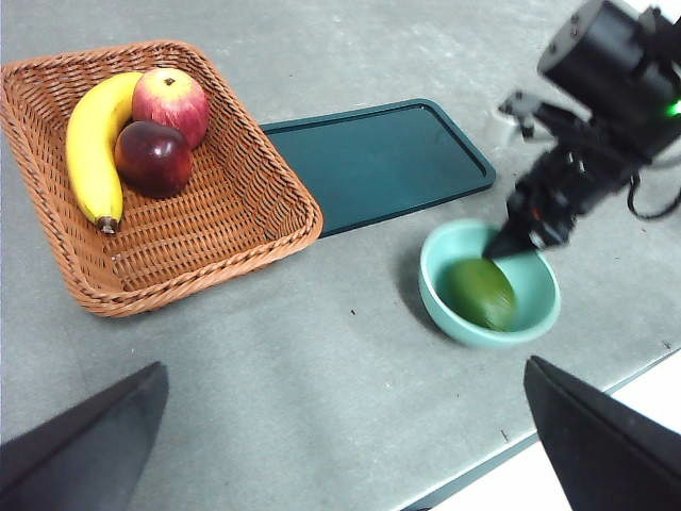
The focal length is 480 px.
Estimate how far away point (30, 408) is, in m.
0.329
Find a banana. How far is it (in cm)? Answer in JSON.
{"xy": [92, 143], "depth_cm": 41.2}
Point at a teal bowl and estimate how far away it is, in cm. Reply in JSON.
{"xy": [537, 311], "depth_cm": 43.4}
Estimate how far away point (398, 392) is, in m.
0.393
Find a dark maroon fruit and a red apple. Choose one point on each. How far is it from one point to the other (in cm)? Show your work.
Dark maroon fruit: at (151, 153), depth ≈ 40.4 cm
Red apple: at (171, 98), depth ≈ 43.1 cm
Gap in the image plane ≈ 5.5 cm
Depth gap = 43.1 - 40.4 = 2.7 cm
Straight-line distance = √(gap in the image plane² + depth gap²) = √(5.5² + 2.7²) = 6.1 cm
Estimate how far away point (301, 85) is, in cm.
60.6
